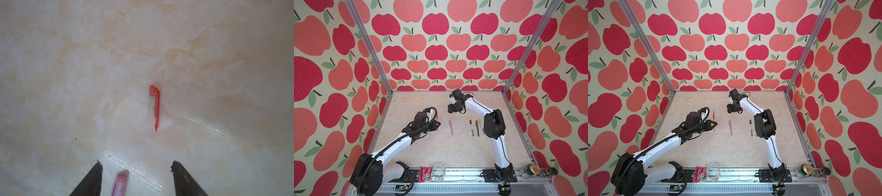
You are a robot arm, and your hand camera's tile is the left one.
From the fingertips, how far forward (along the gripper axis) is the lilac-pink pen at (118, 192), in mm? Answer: About 28 mm, forward only.
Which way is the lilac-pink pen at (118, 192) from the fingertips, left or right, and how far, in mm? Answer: Roughly 24 mm left for the lilac-pink pen at (118, 192).
